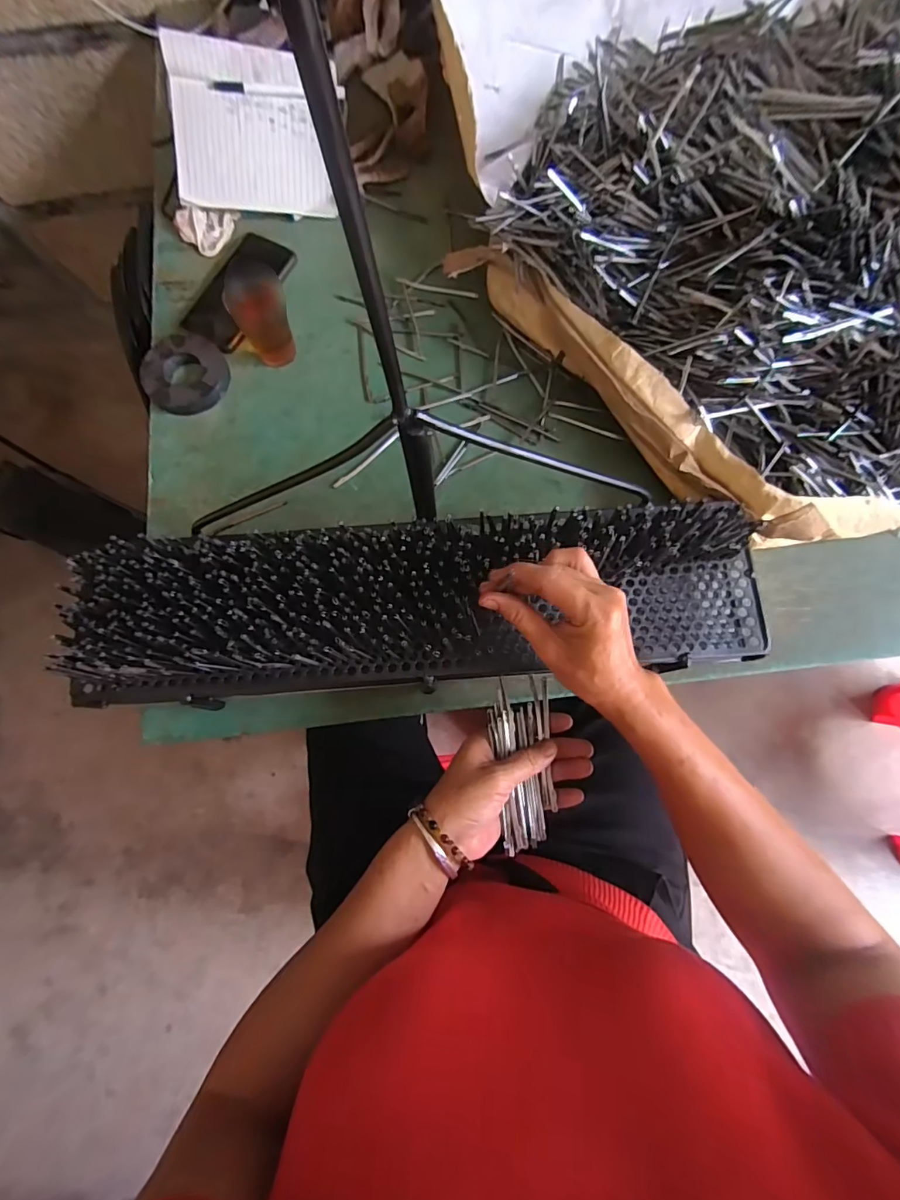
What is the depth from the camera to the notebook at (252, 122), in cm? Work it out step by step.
Edges: (235, 41), (235, 211)
True size across the view ≈ 21.4 cm
Apparent size = 211 - 41 = 170 px
Focal length ≈ 470 px
Distance from the camera = focal length * true size / apparent size = 470 * 21.4 / 170 = 59.2 cm
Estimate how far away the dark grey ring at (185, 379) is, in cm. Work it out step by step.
Edges: (139, 372), (230, 372)
True size across the view ≈ 10.7 cm
Apparent size = 230 - 139 = 91 px
Distance from the camera = focal length * true size / apparent size = 470 * 10.7 / 91 = 55.3 cm
